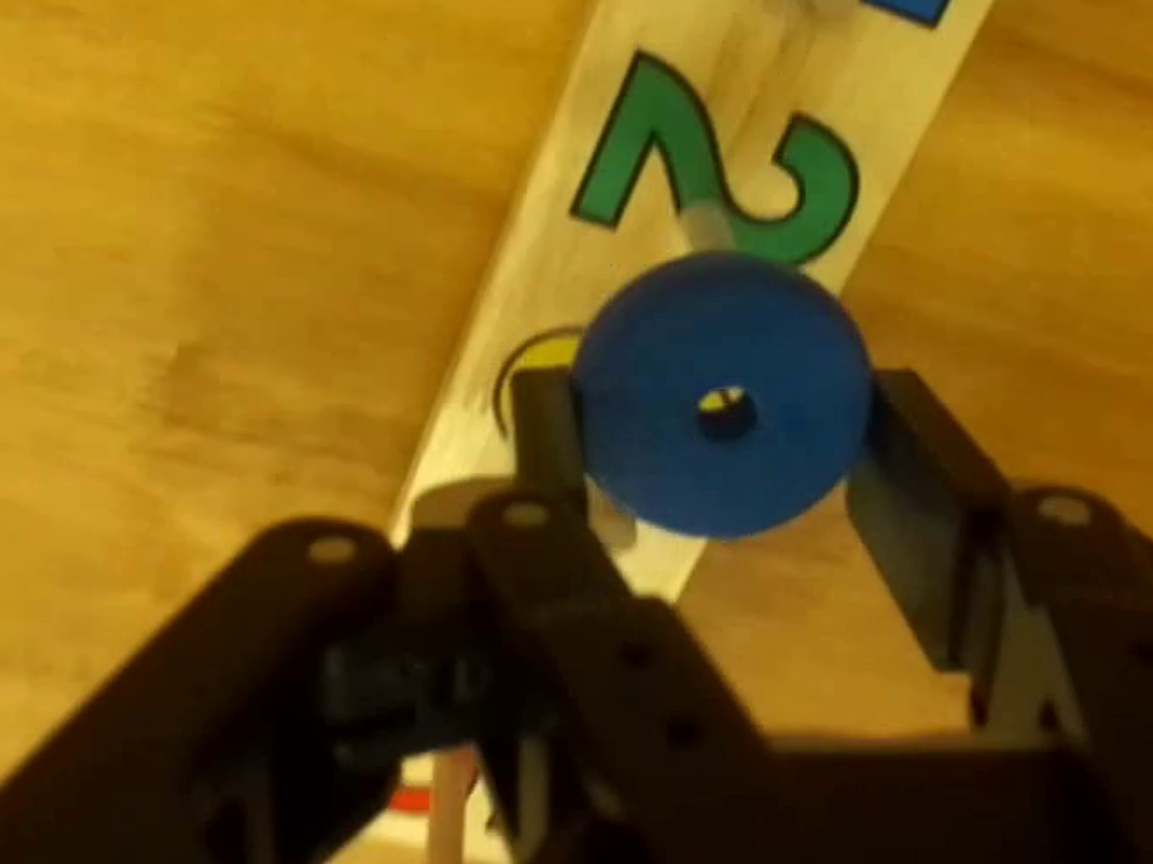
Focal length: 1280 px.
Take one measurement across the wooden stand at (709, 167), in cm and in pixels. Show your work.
Actual span ≈ 5.6 cm
Edge pixels: (557, 106), (873, 233)
Span in pixels = √((873 − 557)² + (233 − 106)²) = 341 px
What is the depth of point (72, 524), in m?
0.24
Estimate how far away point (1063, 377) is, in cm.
22.5
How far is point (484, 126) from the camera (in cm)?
20.5
